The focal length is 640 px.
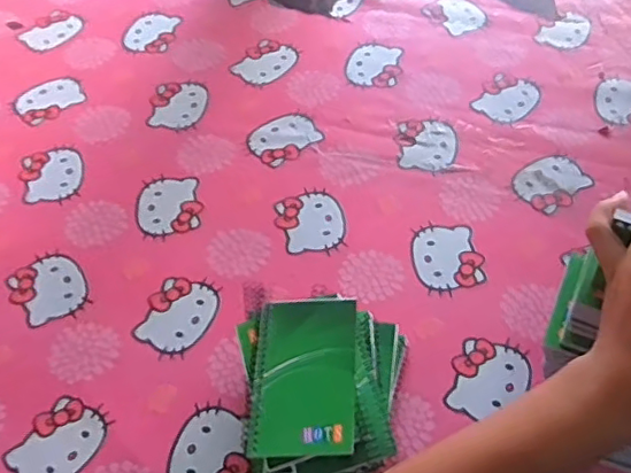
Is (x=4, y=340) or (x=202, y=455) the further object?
(x=4, y=340)

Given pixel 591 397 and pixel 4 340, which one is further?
pixel 4 340

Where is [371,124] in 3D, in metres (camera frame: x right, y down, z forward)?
(0.072, -0.137, 0.784)

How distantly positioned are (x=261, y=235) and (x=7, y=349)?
267 mm

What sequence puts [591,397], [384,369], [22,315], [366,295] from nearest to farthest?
[591,397]
[384,369]
[366,295]
[22,315]

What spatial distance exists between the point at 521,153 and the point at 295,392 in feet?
1.28

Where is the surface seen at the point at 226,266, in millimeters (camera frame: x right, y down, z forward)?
(-89, 33, 710)

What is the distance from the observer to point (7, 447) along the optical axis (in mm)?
638

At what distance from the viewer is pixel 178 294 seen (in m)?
0.70

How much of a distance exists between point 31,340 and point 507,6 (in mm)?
716

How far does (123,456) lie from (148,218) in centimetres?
26.5

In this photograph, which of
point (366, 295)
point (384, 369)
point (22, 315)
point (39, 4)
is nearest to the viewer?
point (384, 369)

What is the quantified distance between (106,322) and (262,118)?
0.30 metres

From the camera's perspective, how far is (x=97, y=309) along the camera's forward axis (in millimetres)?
710

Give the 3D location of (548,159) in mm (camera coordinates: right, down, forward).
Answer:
(270, -90, 708)

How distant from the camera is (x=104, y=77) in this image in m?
0.91

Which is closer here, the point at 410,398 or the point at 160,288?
the point at 410,398

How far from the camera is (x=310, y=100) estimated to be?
825 millimetres

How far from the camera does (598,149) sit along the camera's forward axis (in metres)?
0.71

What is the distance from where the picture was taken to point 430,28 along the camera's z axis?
86.8cm

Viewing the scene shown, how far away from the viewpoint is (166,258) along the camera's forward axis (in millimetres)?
728

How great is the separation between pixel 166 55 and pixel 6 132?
0.712 feet

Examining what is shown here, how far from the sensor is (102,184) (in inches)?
31.60
